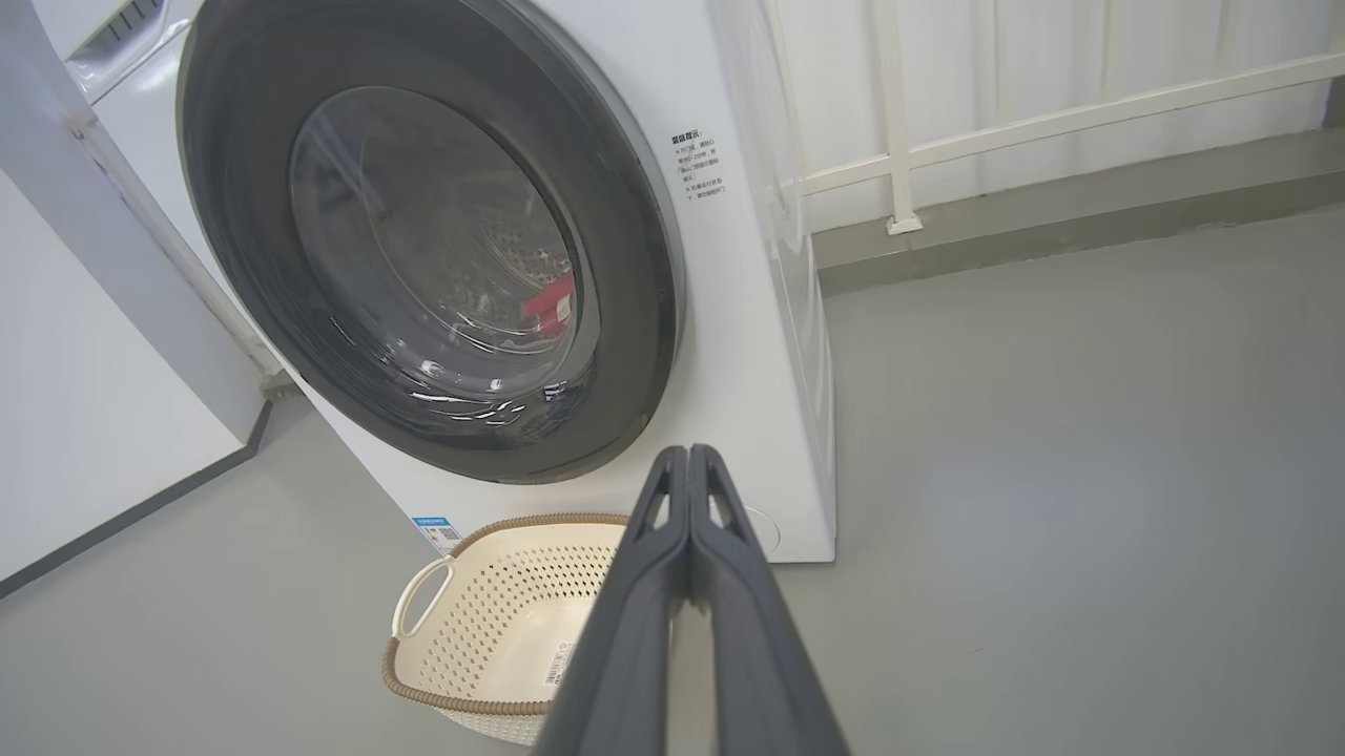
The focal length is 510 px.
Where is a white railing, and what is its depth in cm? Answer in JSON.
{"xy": [1230, 85], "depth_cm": 83.7}
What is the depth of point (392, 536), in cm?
89.1
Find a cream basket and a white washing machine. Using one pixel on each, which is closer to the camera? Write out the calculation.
Cream basket: pixel (478, 659), depth ≈ 59.3 cm
White washing machine: pixel (446, 187), depth ≈ 47.0 cm
Compare the depths: 47.0 < 59.3
Closer: white washing machine
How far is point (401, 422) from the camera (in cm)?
54.3
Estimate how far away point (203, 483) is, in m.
1.408
